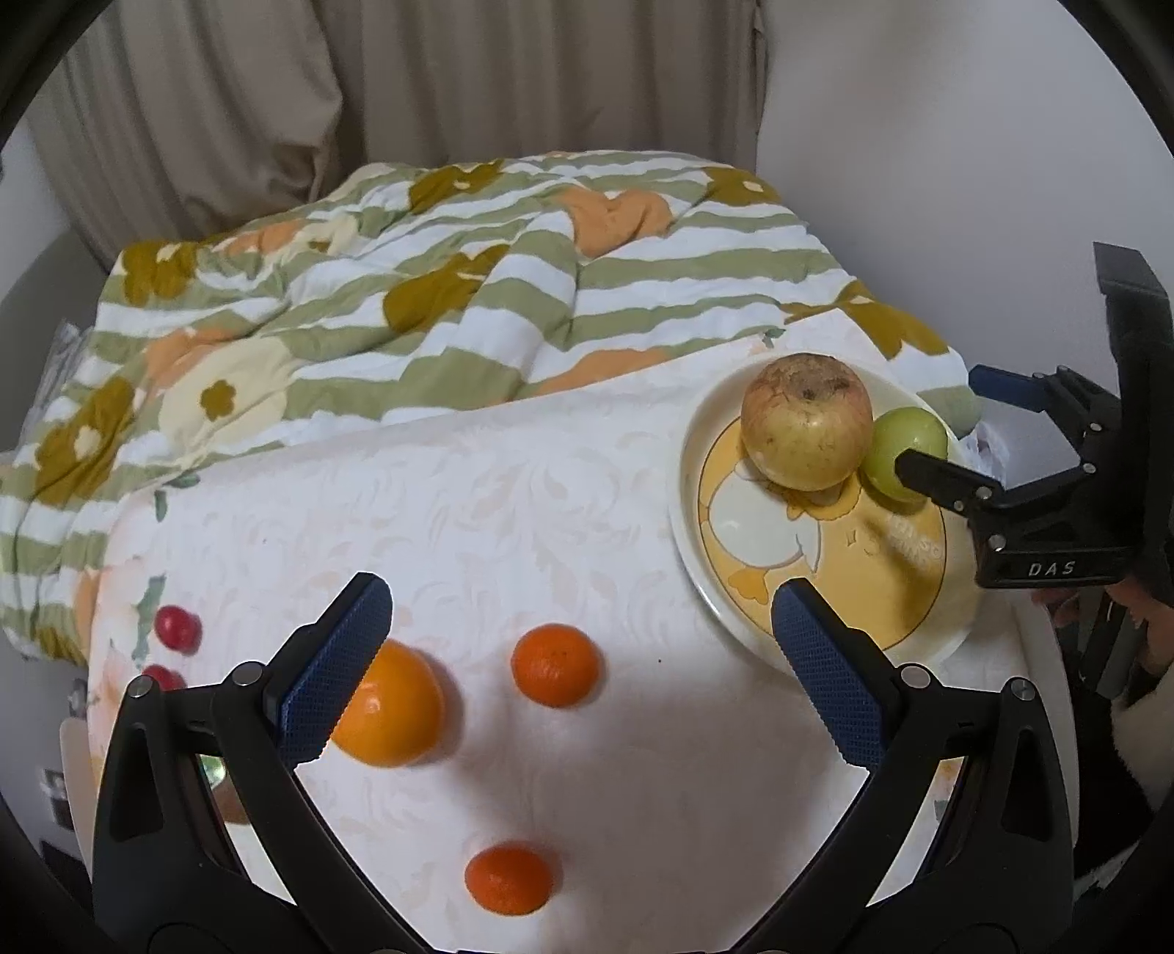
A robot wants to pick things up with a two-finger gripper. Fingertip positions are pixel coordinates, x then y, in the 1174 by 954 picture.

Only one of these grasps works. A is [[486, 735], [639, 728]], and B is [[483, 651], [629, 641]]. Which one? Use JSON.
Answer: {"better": "B", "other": "misses"}

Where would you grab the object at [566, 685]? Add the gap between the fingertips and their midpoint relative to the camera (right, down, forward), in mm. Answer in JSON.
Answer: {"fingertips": [[504, 705], [610, 630]], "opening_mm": 59, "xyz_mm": [-12, 98, 185]}

